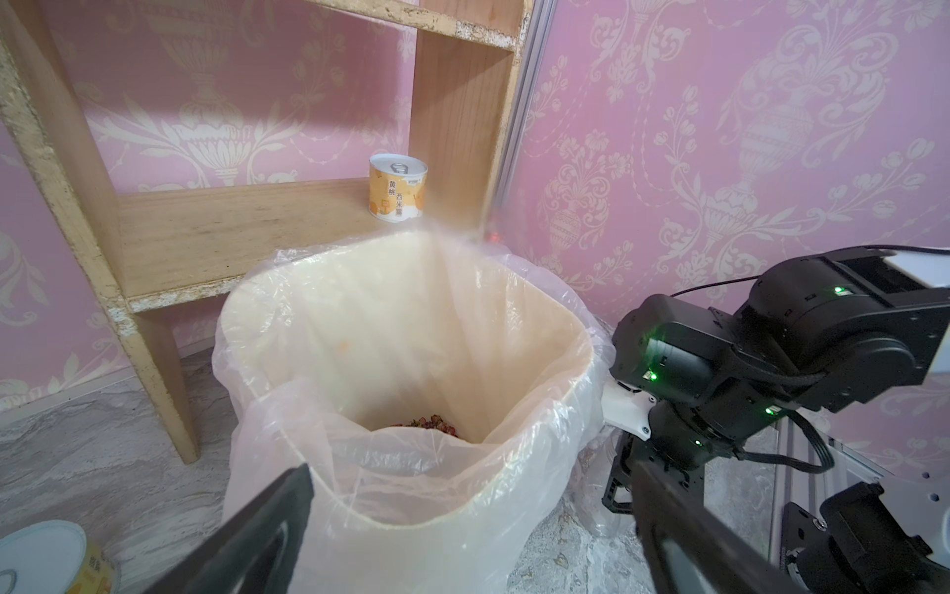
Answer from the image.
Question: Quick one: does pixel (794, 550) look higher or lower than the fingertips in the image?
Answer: Lower.

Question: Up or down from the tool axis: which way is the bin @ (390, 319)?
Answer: Down.

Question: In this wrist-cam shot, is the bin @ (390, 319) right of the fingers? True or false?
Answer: False.

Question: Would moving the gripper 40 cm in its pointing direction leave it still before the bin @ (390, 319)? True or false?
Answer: False.

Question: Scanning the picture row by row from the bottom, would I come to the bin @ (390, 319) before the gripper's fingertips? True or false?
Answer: False.

